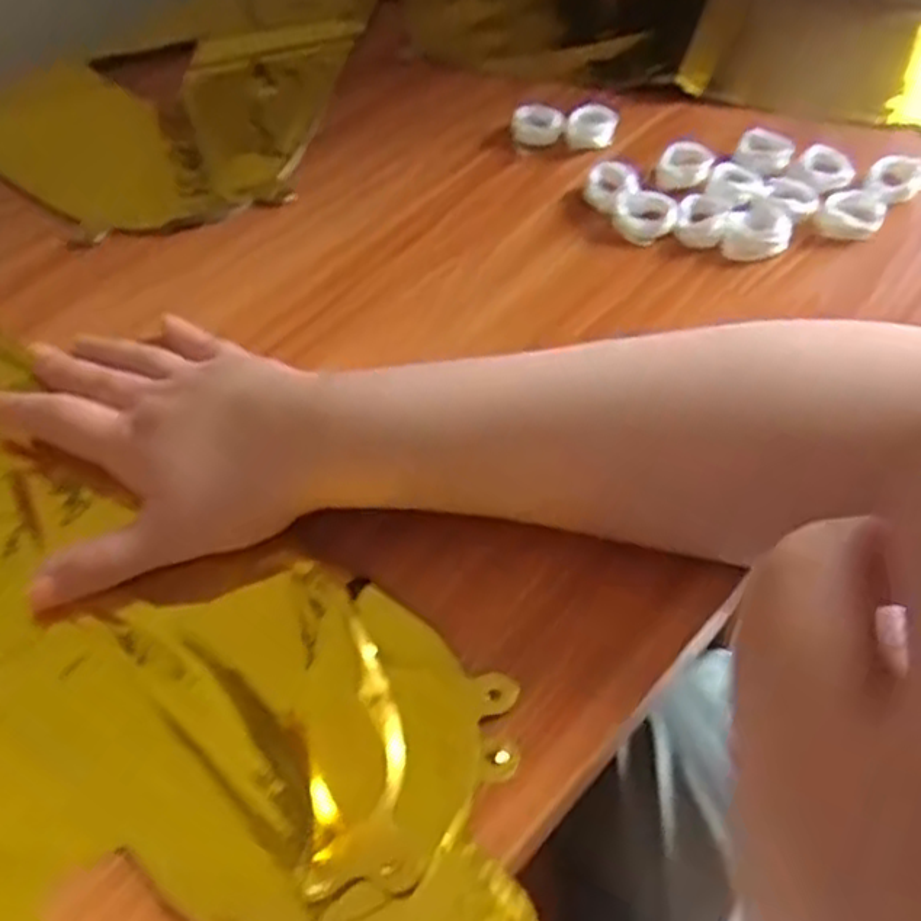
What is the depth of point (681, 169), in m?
0.495
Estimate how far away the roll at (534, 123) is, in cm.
54.3
